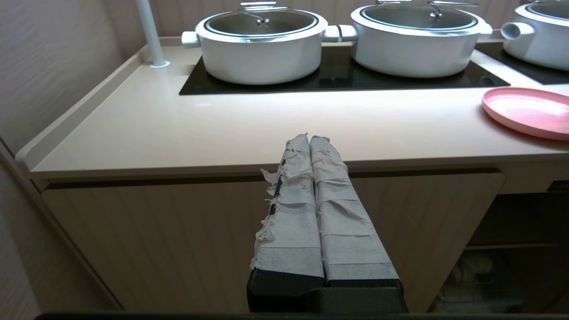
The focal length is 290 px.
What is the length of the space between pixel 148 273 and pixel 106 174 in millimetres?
274

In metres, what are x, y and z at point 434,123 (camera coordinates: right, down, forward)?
(0.290, -0.079, 0.566)

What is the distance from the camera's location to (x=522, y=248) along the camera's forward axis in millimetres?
953

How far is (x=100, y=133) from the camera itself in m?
0.552

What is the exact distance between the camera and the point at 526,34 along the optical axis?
764 millimetres

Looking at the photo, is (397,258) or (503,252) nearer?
(397,258)

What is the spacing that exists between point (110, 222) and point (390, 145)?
0.519m

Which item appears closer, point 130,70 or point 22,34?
point 22,34

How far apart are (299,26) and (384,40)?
0.237 meters

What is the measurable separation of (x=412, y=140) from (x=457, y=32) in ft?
1.079

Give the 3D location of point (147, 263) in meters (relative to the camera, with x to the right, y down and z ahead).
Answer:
(-0.285, 0.206, 0.608)

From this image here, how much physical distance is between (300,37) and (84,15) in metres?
0.519

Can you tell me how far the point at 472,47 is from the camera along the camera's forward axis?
69.9cm

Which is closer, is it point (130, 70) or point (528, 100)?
point (528, 100)

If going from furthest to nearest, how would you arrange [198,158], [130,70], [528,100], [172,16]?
[172,16] → [130,70] → [528,100] → [198,158]

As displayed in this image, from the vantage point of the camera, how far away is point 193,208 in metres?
0.515

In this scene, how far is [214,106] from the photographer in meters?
0.629

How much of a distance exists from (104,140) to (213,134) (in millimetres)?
197

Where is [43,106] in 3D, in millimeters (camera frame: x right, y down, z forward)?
(-466, -113, 563)

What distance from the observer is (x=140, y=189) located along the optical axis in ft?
1.586

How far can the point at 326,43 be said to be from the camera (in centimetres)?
95.7

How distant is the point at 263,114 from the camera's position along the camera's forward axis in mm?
601

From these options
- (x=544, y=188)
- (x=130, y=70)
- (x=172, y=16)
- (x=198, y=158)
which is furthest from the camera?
(x=172, y=16)
